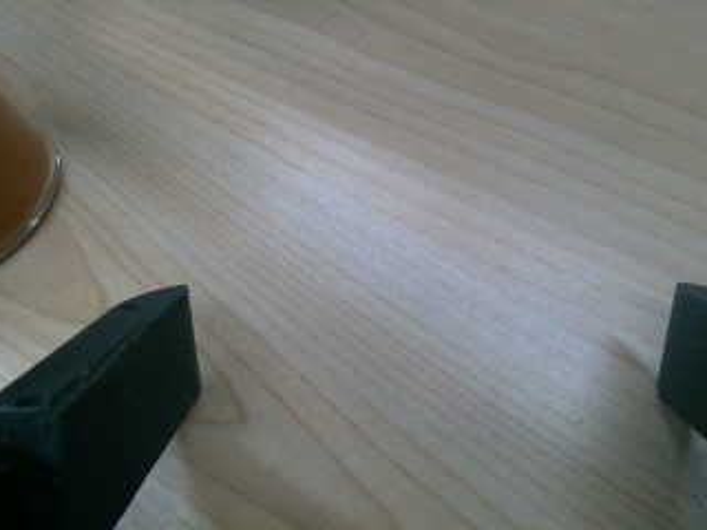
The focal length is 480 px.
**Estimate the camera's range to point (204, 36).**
about 0.129m

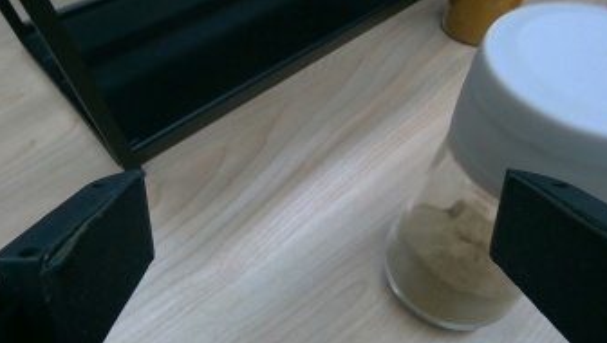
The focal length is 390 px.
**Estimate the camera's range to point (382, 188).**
about 0.220m

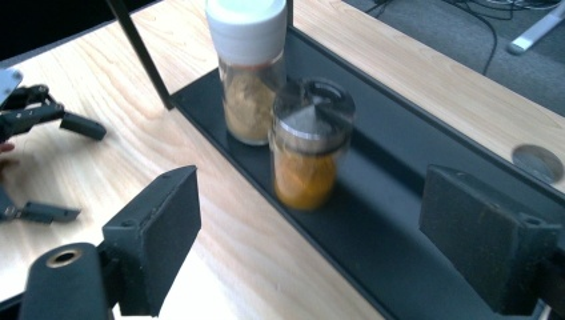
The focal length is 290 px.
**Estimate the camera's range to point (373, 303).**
about 0.218m

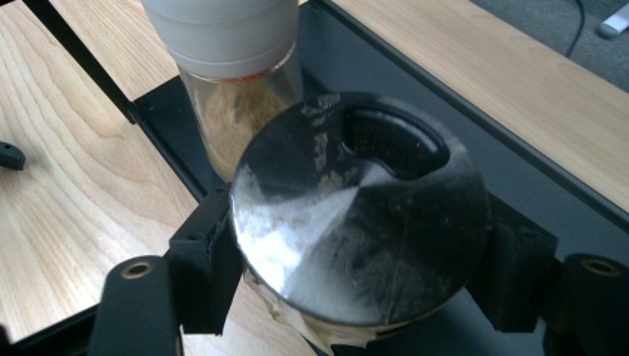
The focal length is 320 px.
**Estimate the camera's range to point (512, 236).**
about 0.072m

